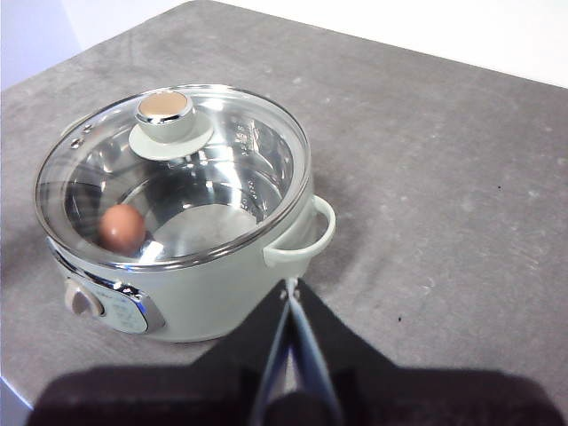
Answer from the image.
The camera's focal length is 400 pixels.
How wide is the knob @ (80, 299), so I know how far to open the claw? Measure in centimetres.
Approx. 3 centimetres.
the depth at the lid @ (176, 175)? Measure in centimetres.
Approx. 45 centimetres.
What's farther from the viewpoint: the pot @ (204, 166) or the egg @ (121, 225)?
The pot.
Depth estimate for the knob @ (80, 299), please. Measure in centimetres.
Approx. 32 centimetres.
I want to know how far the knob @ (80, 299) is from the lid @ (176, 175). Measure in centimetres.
Approx. 18 centimetres.
